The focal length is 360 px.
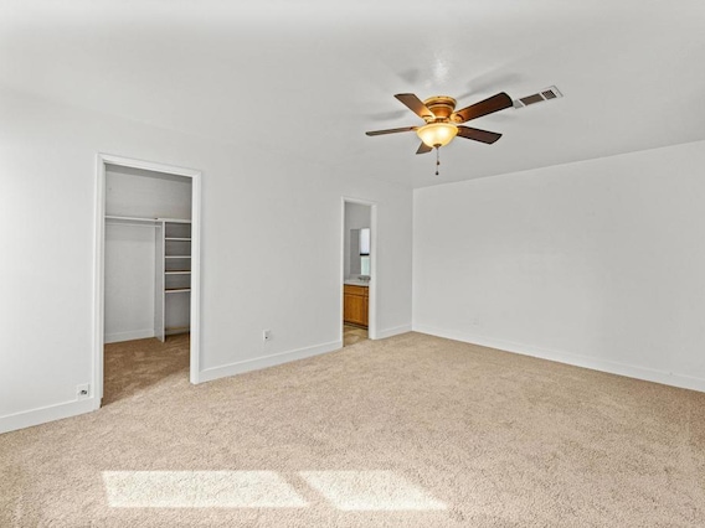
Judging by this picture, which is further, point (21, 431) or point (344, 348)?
point (344, 348)

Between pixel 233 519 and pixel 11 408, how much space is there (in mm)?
2110

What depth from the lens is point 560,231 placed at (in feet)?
14.4

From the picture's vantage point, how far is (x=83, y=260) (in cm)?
300

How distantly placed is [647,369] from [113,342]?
662cm

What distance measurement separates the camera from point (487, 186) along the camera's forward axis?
512 cm

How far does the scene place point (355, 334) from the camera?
5.77 metres

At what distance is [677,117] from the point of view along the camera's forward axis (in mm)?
2828

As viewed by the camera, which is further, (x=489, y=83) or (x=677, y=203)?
(x=677, y=203)

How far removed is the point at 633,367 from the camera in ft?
12.4

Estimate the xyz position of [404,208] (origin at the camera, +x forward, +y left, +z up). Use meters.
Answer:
(5.87, -0.86, 0.90)

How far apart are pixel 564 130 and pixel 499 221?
188 cm

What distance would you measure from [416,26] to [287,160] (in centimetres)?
269

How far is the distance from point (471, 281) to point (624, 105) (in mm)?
3053

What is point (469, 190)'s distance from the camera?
532 cm

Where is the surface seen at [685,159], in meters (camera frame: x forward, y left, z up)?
(3.46, -3.36, 1.05)

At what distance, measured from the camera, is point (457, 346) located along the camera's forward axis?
16.5 ft

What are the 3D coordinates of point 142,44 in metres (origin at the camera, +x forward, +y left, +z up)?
(2.05, 1.16, 1.22)

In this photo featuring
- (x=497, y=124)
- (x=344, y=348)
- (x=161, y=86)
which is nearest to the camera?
(x=161, y=86)

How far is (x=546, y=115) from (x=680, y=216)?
1.98 meters

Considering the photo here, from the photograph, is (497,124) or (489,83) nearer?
(489,83)

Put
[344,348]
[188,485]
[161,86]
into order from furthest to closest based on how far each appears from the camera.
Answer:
1. [344,348]
2. [161,86]
3. [188,485]

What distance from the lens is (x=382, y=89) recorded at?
2.49 meters
